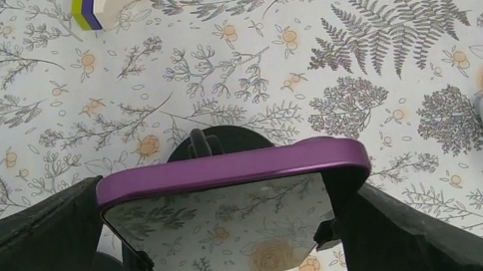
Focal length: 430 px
The horizontal offset in the image from the tool tip to the purple-edged phone at pixel <223, 213> is 0.2 centimeters right.
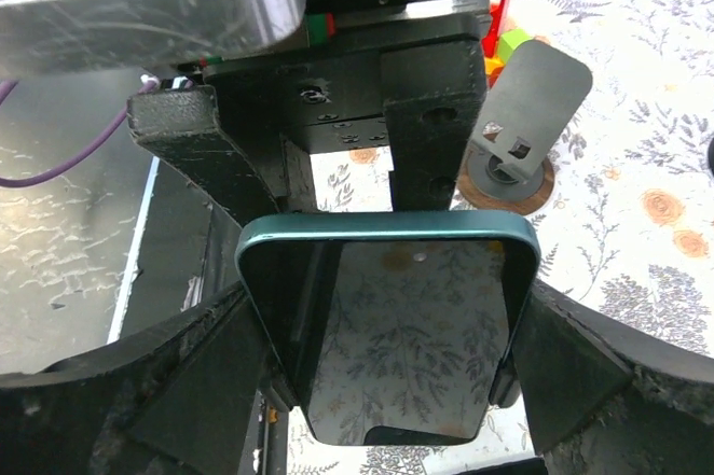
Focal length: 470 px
The horizontal offset in the image from the tool tip to the phone at pixel <389, 291> is 0.1 centimeters right.
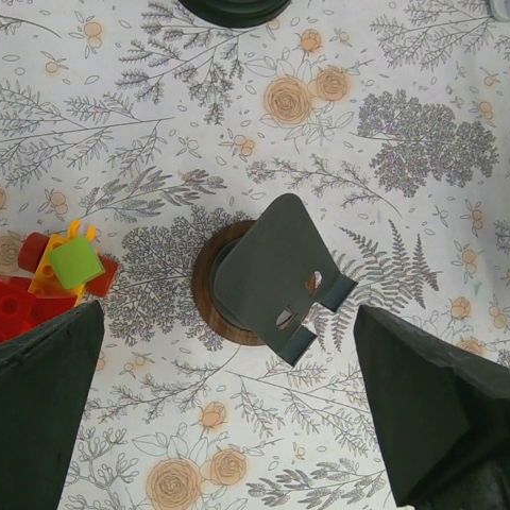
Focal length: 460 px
The horizontal offset in the image from the tool tip to the green block at pixel <73, 259> is 9.3 centimeters left.
